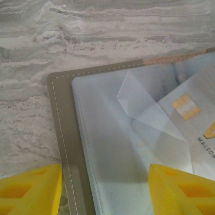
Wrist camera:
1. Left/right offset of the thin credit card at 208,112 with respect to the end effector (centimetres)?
Right 5.3 cm
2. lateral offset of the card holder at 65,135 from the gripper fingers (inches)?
Left 0.9 in
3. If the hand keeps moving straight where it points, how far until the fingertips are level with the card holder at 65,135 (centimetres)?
1.5 cm
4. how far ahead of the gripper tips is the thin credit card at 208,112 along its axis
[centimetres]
1.2 cm
